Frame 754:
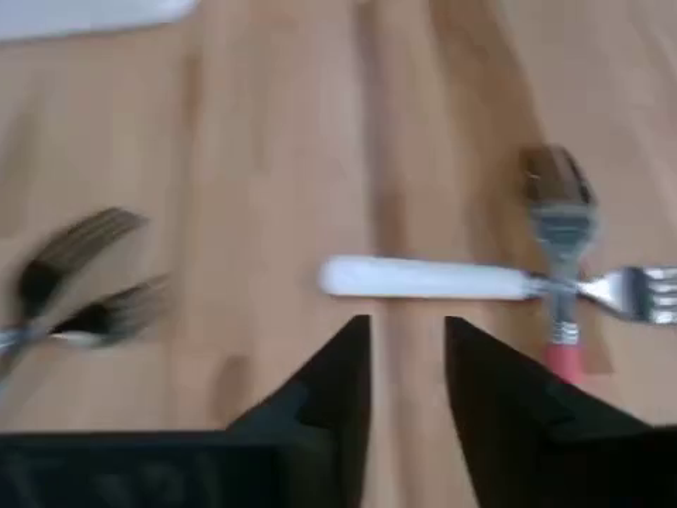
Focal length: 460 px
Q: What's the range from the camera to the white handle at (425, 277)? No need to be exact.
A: 189mm
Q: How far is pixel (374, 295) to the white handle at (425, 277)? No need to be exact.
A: 23mm
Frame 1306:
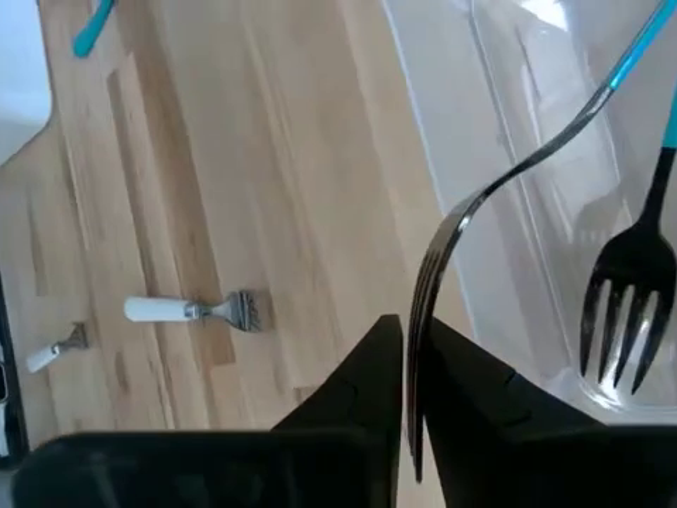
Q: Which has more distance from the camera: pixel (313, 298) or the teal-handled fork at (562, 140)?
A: Pixel (313, 298)
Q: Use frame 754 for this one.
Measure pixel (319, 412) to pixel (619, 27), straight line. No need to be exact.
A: 269mm
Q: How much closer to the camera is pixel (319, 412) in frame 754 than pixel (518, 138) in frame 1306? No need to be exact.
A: 102mm
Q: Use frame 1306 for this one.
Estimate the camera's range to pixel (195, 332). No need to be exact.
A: 309mm
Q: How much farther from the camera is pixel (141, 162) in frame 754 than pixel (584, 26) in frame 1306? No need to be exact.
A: 104mm
